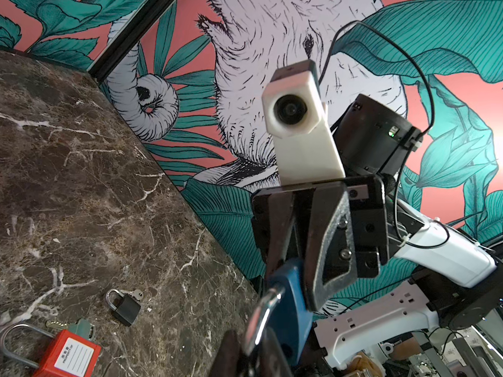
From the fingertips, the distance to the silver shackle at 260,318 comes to 0.013 meters.
